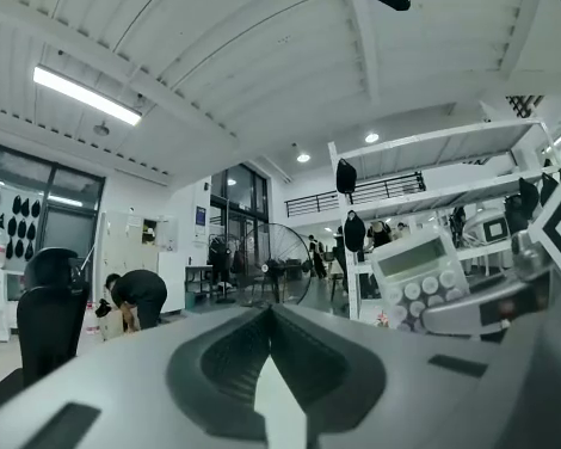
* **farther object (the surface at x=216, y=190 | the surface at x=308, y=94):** The surface at x=216, y=190
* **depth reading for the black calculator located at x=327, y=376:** No black calculator in view
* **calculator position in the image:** x=418, y=268
